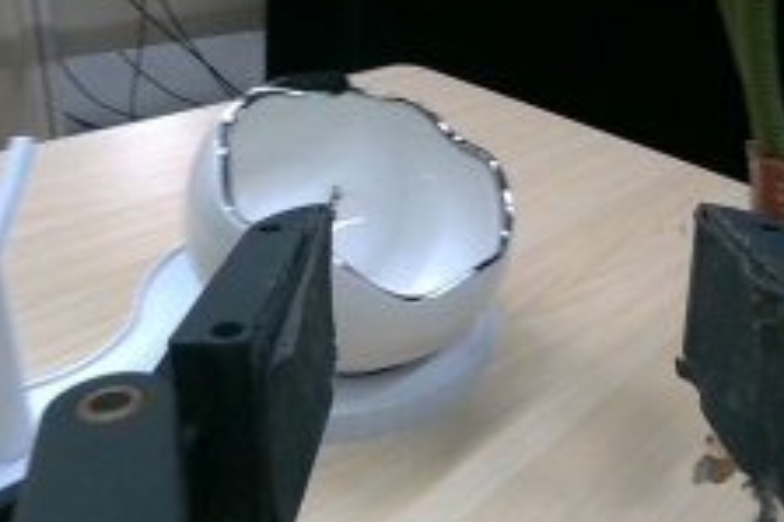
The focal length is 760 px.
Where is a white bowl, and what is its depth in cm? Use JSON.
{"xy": [330, 145], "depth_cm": 35.7}
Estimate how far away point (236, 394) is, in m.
0.070
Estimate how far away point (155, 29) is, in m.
1.700
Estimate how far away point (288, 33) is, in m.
1.463
